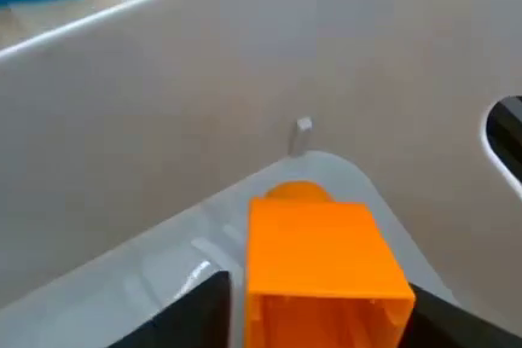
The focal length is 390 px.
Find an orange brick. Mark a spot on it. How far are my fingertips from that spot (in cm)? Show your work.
Where the fingertips would meet: pixel (298, 285), depth ≈ 10.9 cm
Orange brick: pixel (325, 277), depth ≈ 7.3 cm
Ahead = object depth - fingertip depth = 7.3 - 10.9 = -3.6 cm
Right of the fingertips ≈ 0.2 cm
Down from the fingertips ≈ -0.7 cm
Total distance = √(ahead² + right² + down²) = √((-3.6)² + 0.2² + (-0.7)²) = 3.7 cm
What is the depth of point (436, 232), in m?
0.119
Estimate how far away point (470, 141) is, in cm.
9.2
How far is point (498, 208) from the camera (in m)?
0.094
